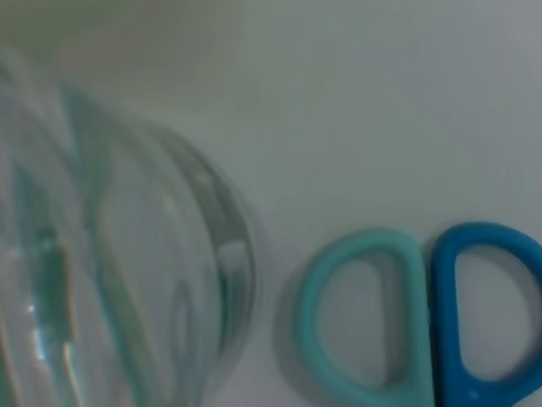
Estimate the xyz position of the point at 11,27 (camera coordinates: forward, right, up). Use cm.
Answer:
(20.9, -5.6, 3.8)

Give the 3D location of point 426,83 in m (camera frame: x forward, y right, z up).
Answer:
(0.203, 0.033, 0.025)

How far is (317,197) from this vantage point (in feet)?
0.67

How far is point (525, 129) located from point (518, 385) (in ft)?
0.17

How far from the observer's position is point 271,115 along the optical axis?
0.20 metres

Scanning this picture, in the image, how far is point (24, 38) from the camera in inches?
8.20

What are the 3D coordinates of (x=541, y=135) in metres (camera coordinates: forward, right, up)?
(0.201, 0.056, 0.014)

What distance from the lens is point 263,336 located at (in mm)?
205

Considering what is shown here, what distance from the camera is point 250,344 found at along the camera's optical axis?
206 millimetres

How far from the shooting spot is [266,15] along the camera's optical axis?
0.20 meters

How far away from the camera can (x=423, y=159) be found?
7.99 inches

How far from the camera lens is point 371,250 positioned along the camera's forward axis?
200 mm

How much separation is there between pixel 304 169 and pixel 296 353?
0.127ft

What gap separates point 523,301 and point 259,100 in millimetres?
69

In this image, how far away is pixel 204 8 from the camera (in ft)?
0.68

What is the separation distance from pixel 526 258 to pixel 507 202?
1.2 cm

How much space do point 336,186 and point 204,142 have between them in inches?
1.17

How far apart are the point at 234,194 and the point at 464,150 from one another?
0.161ft
